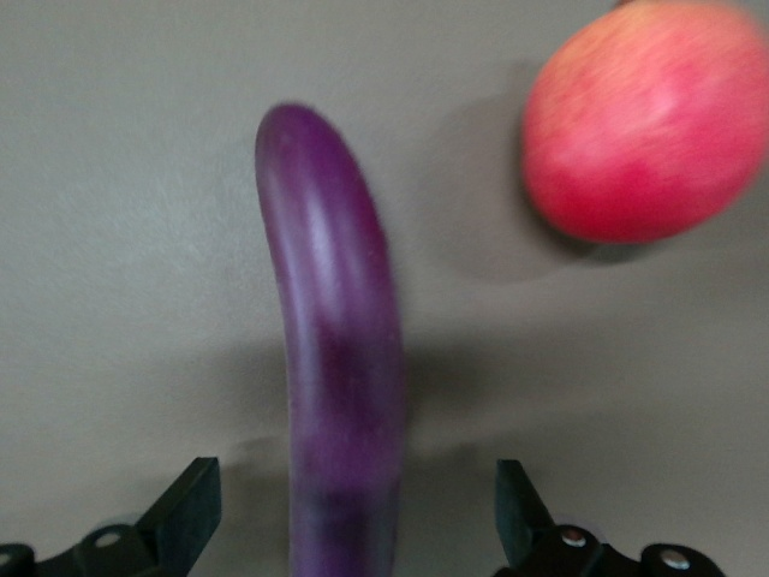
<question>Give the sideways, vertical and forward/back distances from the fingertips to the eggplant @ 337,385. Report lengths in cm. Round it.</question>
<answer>Left 1 cm, then up 4 cm, then back 2 cm.</answer>
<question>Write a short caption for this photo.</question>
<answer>Purple eggplant and red fruit before a gripper</answer>
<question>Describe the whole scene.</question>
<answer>A long, glossy purple eggplant lies on a plain grey surface, reaching up from the bottom of the view. A round red fruit with some yellowish streaks sits at the upper right. Two black gripper fingers show at the bottom, one on each side of the eggplant.</answer>
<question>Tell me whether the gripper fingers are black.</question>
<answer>Yes, they are black.</answer>
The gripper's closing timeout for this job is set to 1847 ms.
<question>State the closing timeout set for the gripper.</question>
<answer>1847 ms</answer>
